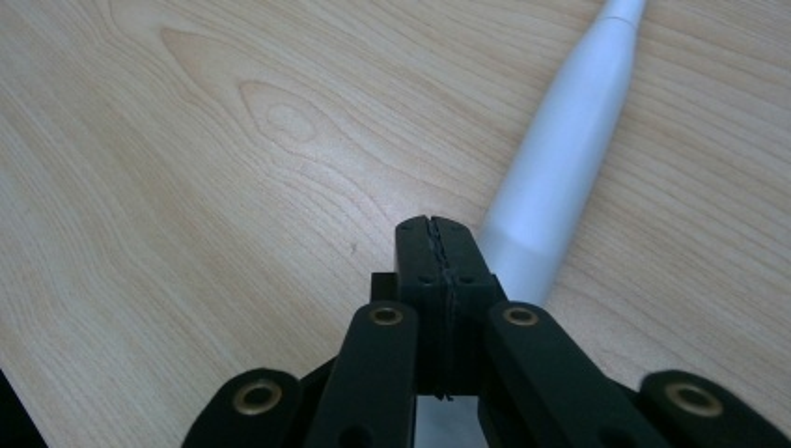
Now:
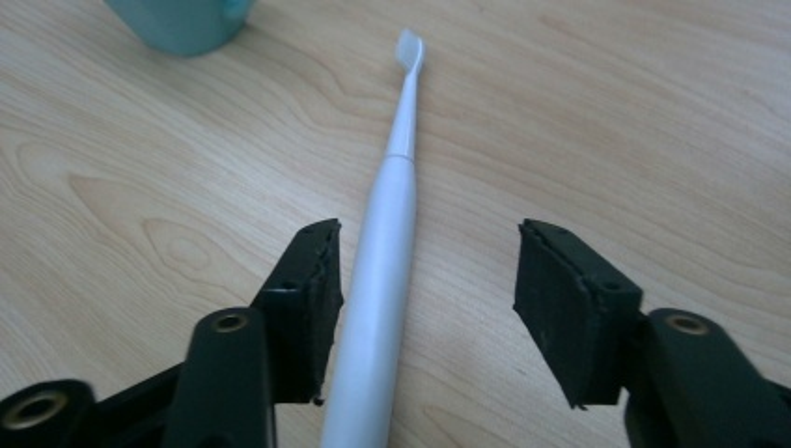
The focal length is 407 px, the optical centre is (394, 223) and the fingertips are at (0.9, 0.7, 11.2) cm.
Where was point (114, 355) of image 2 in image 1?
[191, 228]
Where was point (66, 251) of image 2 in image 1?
[149, 107]
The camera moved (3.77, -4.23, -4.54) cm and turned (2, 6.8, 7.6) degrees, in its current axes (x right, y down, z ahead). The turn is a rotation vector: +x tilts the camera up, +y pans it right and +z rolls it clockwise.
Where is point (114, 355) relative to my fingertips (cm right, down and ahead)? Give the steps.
Same point in image 1: (191, 228)
Lens distortion: small
Corrected for the turn = (191, 228) rotated by (-2, -6.8, -7.6) degrees = (130, 275)
Parallax in y = 275 - 355 = -80 px
Pixels from centre = 275 - 223 = 52 px
Depth = (focal length * move down - pixels from centre * move ahead) / parallax = (407 * (-4.23) - 52 * (-4.54)) / (-80) = (-1721.61 - (-236.08)) / (-80) = -1485.53 / (-80) = 18.6 cm
Right of the camera: about -13.0 cm
Down from the camera: about 6.1 cm
Offset = (right, down, depth) - fingertips = (-13.0, 6.1, 18.6) - (0.9, 0.7, 11.2) = (-13.9, 5.4, 7.4) cm
Would closing now pinch that exact spot? no
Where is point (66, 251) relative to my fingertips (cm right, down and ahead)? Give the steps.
Same point in image 1: (149, 107)
Lens distortion: small
Corrected for the turn = (149, 107) rotated by (-2, -6.8, -7.6) degrees = (67, 152)
Parallax in y = 152 - 251 = -99 px
Pixels from centre = 152 - 223 = -71 px
Depth = (focal length * move down - pixels from centre * move ahead) / parallax = (407 * (-4.23) - (-71) * (-4.54)) / (-99) = (-1721.61 - 322.34) / (-99) = -2043.95 / (-99) = 20.6 cm
Right of the camera: about -16.8 cm
Down from the camera: about 1.4 cm
Offset = (right, down, depth) - fingertips = (-16.8, 1.4, 20.6) - (0.9, 0.7, 11.2) = (-17.7, 0.7, 9.4) cm
Would closing now pinch that exact spot? no
